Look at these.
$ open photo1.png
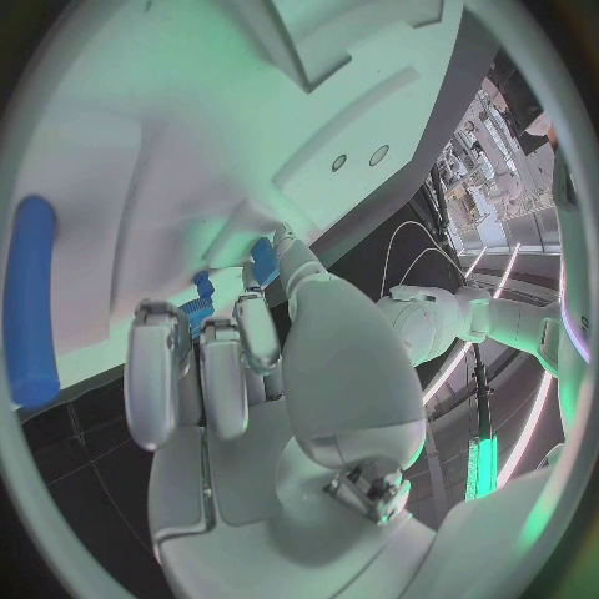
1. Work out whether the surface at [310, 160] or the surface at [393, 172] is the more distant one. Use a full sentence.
Between the surface at [310, 160] and the surface at [393, 172], the greater distance from the camera belongs to the surface at [393, 172].
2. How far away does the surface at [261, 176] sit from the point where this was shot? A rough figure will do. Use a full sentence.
From where the picture was taken, the surface at [261, 176] is about 8 centimetres away.
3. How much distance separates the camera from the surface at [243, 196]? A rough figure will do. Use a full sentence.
The surface at [243, 196] has a depth from the camera of 9 centimetres.
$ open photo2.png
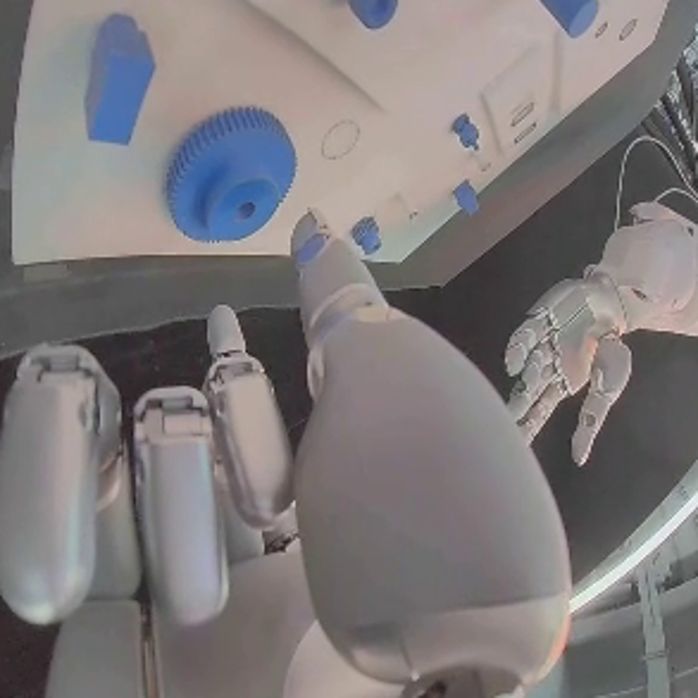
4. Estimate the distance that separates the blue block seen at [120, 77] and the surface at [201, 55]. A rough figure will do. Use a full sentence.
The Euclidean distance from the blue block seen at [120, 77] to the surface at [201, 55] measures 4 centimetres.
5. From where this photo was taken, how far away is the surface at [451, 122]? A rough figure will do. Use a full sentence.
Looking through the camera, the surface at [451, 122] is about 20 centimetres away.
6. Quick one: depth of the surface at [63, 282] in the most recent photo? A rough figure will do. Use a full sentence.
The range from the camera to the surface at [63, 282] in the most recent photo is 12 centimetres.
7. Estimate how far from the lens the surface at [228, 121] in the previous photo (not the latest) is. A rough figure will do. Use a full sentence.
The camera's distance to the surface at [228, 121] in the previous photo (not the latest) comes out to 5 centimetres.
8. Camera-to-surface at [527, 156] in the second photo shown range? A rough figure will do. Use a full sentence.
The z-distance from the camera to the surface at [527, 156] in the second photo shown is 33 centimetres.
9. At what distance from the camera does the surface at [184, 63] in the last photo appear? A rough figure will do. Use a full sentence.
The surface at [184, 63] in the last photo appears at a camera distance of 8 centimetres.
